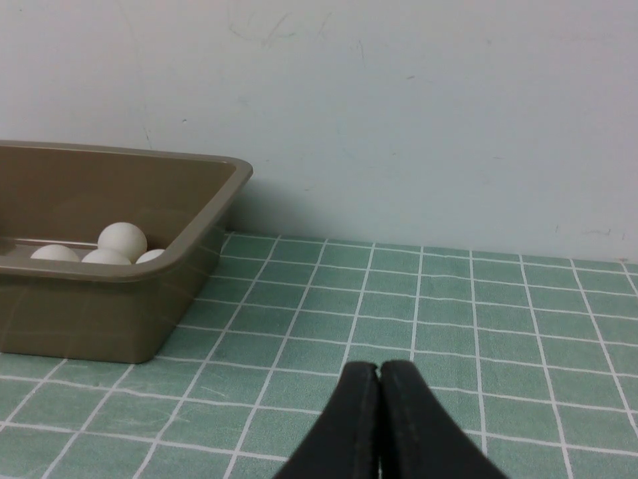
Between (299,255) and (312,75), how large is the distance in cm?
16.9

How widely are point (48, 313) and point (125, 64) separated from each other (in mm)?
252

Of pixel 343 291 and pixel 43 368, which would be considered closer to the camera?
pixel 43 368

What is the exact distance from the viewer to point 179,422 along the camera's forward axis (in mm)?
381

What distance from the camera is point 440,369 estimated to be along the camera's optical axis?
42.7cm

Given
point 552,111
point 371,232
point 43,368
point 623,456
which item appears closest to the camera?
point 623,456

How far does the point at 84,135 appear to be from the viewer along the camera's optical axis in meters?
0.597

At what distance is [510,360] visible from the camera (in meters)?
0.437

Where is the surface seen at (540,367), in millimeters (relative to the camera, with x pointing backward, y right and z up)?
(-430, 162, -93)

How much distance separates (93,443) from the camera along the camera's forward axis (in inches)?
14.39

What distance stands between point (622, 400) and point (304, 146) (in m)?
0.336

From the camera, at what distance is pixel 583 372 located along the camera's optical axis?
0.424 m

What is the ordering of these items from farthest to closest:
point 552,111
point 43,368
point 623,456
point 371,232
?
point 371,232 → point 552,111 → point 43,368 → point 623,456

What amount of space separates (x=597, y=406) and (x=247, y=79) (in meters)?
0.384

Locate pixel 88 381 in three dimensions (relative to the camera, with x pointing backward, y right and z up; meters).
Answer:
(-0.416, -0.154, -0.095)

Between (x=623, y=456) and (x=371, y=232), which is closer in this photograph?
(x=623, y=456)

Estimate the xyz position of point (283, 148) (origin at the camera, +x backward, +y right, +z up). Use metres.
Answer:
(-0.565, -0.033, 0.084)

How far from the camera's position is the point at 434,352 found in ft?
1.462

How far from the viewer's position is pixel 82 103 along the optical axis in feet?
1.912

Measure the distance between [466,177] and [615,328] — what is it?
0.179 m

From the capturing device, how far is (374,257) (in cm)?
57.6

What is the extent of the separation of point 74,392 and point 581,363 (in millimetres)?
354

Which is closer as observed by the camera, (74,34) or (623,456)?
(623,456)
